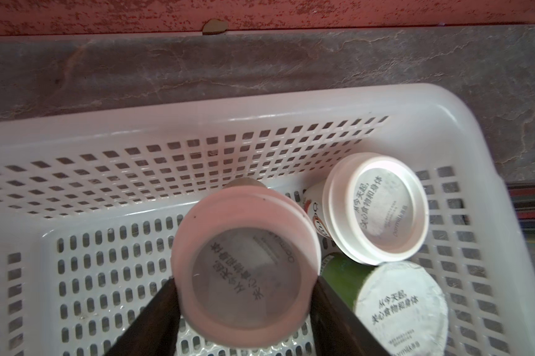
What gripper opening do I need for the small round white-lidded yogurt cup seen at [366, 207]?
~0.07 meters
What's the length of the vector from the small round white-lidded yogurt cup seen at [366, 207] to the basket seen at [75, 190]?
~0.19 meters
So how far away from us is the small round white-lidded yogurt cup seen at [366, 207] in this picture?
~0.15 meters
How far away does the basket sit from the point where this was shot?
~0.13 meters
